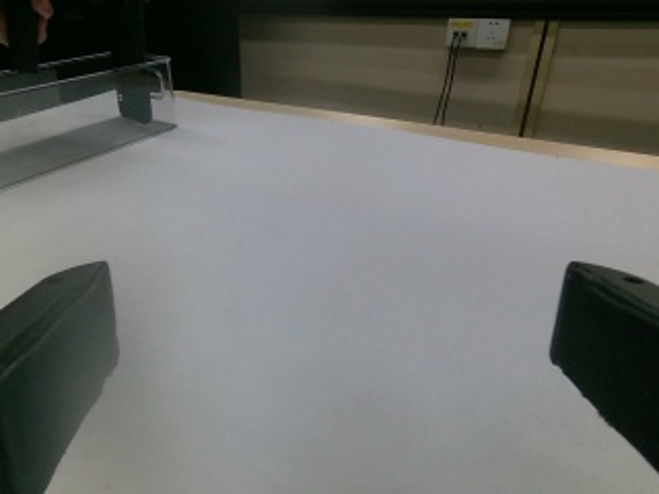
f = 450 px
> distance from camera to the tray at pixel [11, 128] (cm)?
Roughly 33.6 centimeters.
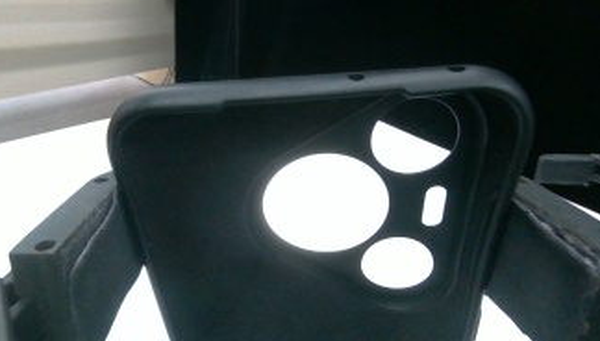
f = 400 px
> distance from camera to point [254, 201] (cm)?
Roughly 8.0 centimeters.
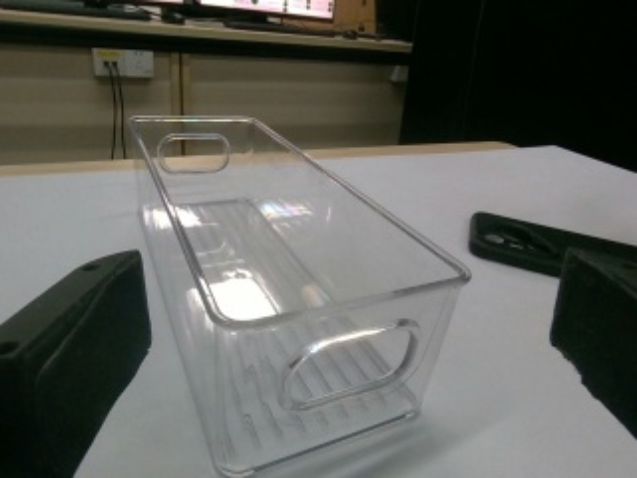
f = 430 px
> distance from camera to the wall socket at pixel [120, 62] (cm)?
Roughly 129.3 centimeters.
